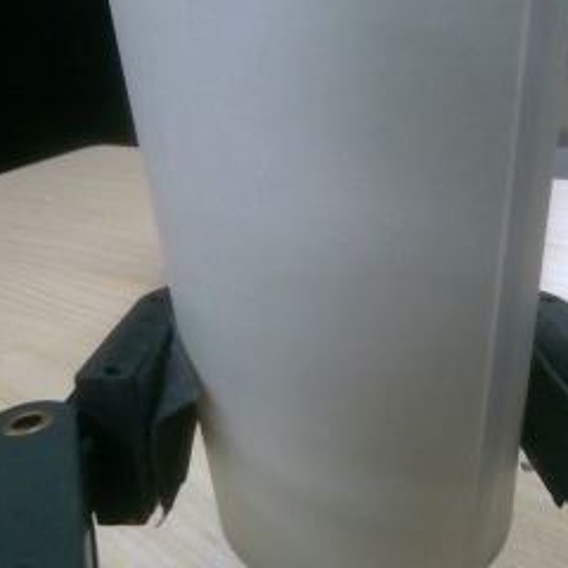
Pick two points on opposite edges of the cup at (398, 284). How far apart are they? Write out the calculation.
Actual span ≈ 4.6 cm
Opposite edges: (169, 284), (538, 284)
Span in pixels = 538 - 169 = 369 px
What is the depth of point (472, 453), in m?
0.066
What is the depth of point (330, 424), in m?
0.063
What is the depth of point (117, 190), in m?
0.481
